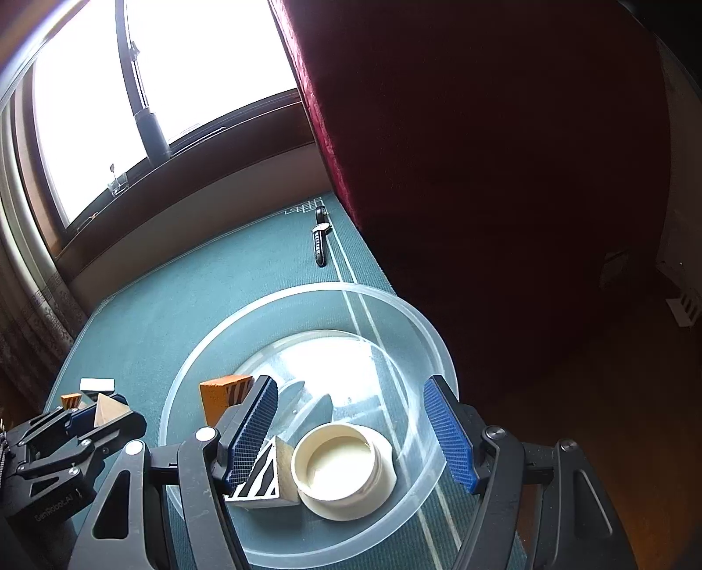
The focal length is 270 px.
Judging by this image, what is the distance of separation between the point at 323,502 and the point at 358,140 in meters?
0.418

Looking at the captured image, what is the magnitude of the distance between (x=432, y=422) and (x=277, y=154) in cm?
64.2

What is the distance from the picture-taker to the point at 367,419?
0.176 m

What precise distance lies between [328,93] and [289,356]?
14.09 inches

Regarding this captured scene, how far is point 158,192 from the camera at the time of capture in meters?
0.520

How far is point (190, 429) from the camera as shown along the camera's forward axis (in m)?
0.184

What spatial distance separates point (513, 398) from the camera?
2.448 ft

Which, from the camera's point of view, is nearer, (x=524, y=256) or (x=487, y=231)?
(x=487, y=231)

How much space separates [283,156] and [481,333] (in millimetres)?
640

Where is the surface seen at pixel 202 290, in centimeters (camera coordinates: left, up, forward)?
(24.1, 2.8, 38.6)

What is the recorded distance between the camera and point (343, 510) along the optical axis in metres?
0.120

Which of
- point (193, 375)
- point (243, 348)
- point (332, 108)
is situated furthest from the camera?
point (332, 108)

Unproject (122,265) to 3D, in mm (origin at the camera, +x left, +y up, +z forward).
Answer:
(703, 130, 595)

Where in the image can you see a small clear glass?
(118, 182)

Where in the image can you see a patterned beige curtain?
(31, 316)

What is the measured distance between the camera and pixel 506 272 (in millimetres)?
516

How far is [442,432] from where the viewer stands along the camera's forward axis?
92mm

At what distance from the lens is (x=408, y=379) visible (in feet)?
0.625

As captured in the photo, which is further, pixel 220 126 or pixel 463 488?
pixel 220 126
